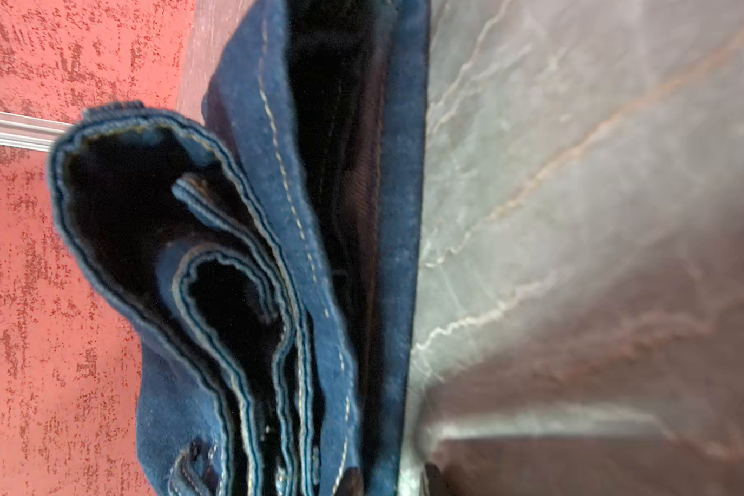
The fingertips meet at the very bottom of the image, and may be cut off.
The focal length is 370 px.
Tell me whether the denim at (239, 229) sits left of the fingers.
yes
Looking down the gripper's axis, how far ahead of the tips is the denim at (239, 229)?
3.7 cm
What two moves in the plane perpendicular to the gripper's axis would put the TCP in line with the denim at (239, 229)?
left by 4.0 cm, up by 5.2 cm
